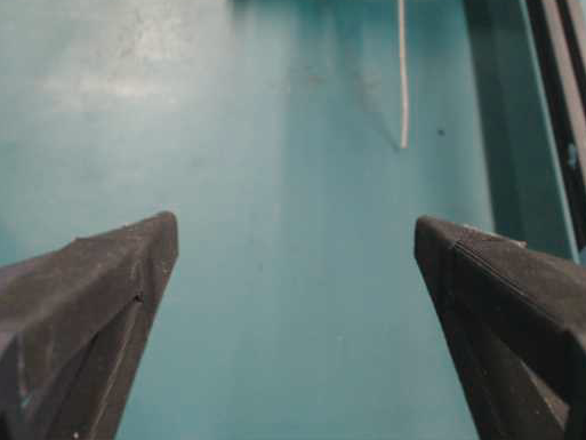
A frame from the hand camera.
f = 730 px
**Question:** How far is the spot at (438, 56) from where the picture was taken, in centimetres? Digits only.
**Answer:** 38.3

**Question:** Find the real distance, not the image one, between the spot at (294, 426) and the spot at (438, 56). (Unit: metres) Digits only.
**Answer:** 0.214

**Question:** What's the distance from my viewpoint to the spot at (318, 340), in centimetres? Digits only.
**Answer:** 28.6

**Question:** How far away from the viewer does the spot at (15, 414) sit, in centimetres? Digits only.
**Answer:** 9.0

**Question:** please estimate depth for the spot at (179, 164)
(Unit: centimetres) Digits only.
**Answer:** 33.3

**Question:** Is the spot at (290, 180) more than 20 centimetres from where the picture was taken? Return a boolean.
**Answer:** True

